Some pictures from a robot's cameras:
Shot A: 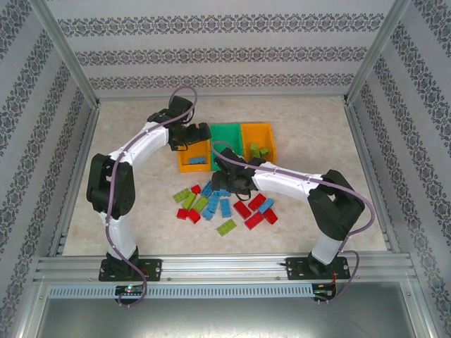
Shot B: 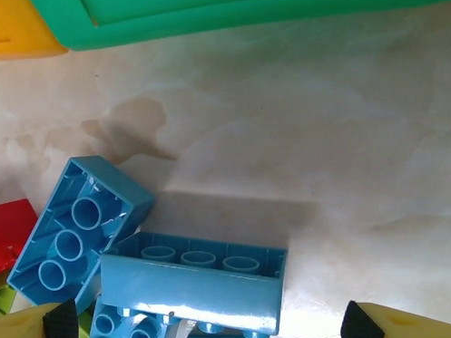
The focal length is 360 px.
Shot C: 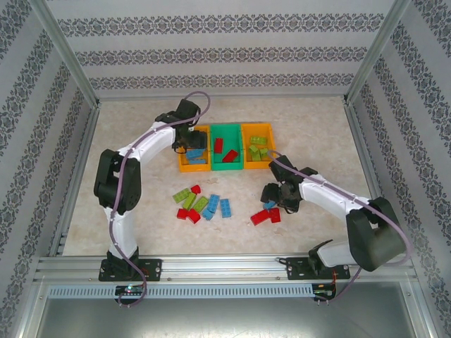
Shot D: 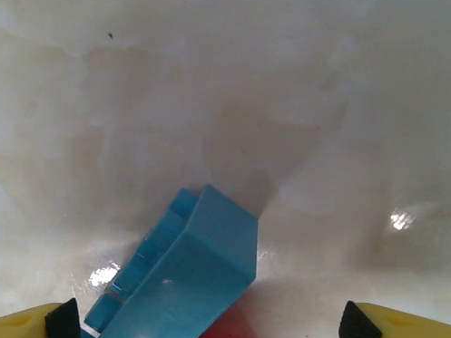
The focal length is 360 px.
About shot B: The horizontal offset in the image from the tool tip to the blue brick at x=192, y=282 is 5 millimeters left.
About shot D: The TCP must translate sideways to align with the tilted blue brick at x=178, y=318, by 7 millimeters left.
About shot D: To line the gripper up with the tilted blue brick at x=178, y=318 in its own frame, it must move 9 millimeters up.
